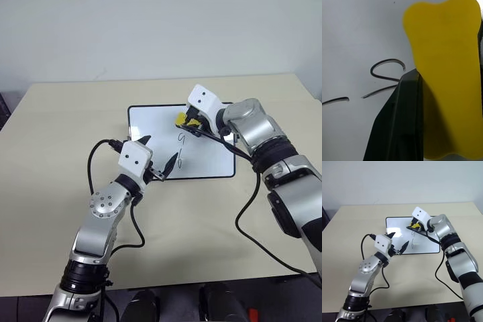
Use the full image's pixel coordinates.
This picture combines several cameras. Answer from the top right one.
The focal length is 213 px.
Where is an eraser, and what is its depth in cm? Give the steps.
Position in the image: (445, 88)
Edge pixels: (440, 3), (457, 153)
Apparent size = √((457 - 440)² + (153 - 3)²) = 151 px
Actual size ≈ 6.4 cm
Distance = focal length × actual size / apparent size = 213 × 6.4 / 151 = 9.0 cm
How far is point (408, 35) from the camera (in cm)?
9.4
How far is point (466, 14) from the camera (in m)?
0.091
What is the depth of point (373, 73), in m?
0.122
